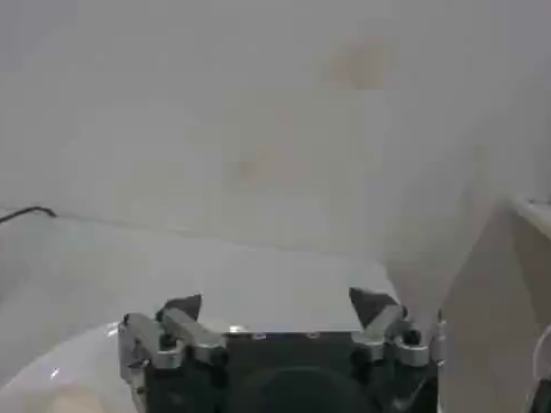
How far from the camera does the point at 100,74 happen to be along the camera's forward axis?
1.842ft

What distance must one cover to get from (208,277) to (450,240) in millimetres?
425

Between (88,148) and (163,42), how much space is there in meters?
0.222

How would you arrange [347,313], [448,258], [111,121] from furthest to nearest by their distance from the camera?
[448,258], [111,121], [347,313]

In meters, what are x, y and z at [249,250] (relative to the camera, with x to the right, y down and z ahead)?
(-0.047, 0.079, 0.654)

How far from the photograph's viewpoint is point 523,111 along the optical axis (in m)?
0.569

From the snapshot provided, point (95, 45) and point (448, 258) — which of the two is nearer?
point (95, 45)

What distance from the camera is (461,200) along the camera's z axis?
0.625 m

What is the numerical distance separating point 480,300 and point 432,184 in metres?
0.258

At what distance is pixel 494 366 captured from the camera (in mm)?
741

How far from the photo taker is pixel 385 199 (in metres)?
0.628

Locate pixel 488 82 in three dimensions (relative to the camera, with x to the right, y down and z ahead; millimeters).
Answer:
(315, -183, 554)

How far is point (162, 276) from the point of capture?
22.24 inches

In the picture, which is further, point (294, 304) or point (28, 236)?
point (28, 236)

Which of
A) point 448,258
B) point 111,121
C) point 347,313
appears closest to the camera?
point 347,313

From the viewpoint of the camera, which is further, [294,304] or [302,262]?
[302,262]

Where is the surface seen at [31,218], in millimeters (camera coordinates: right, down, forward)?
(-461, 22, 667)

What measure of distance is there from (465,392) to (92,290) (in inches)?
29.63

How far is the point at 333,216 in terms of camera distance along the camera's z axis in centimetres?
64.2

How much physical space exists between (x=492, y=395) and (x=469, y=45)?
676 millimetres

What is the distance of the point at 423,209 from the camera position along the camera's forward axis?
2.078ft

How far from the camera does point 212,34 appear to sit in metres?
0.535

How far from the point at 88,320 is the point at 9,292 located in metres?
0.146
